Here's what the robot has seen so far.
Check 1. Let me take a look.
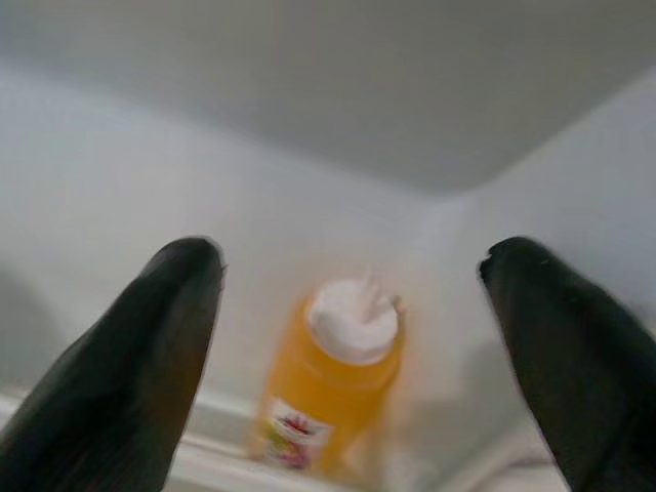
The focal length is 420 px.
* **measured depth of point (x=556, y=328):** 7.3cm
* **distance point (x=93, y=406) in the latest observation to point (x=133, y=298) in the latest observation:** 2.0cm
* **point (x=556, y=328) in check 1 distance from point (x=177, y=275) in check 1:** 6.9cm
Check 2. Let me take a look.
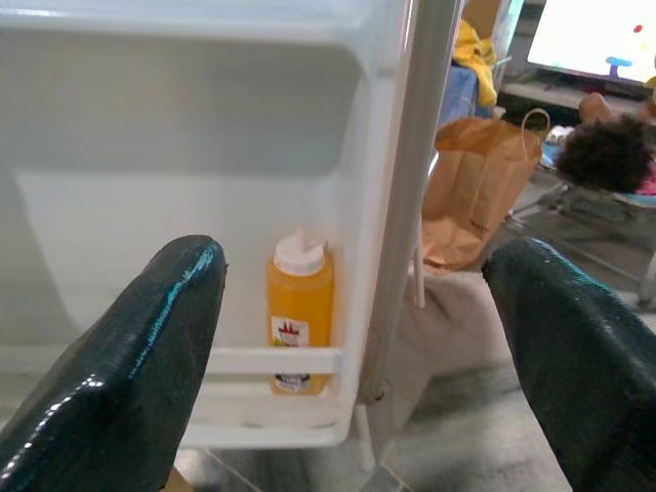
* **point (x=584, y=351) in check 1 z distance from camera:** 6.6cm
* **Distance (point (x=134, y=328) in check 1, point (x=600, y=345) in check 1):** 7.2cm
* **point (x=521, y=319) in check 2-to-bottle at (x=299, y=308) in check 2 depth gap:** 24.6cm
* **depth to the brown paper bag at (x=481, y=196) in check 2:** 95.4cm
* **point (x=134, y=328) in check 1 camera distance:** 6.3cm
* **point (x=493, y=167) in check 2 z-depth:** 90.8cm
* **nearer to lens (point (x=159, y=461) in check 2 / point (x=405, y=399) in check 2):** Point (x=159, y=461) in check 2
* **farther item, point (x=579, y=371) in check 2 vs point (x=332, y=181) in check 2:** Point (x=332, y=181) in check 2
